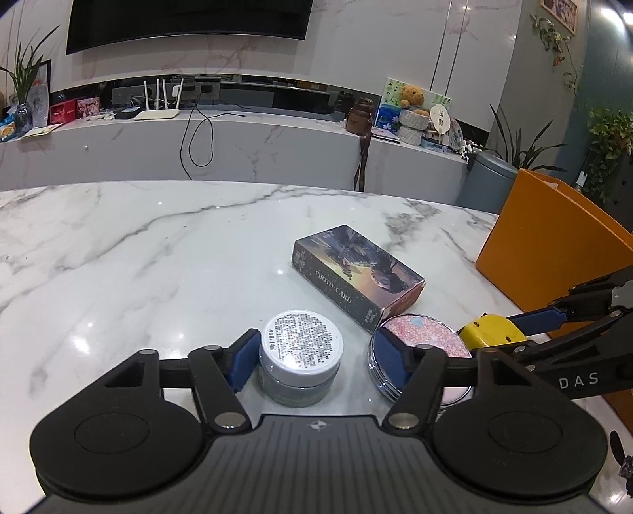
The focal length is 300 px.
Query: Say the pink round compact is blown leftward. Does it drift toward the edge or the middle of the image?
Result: The middle
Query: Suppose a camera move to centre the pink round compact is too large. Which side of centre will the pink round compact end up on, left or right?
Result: Left
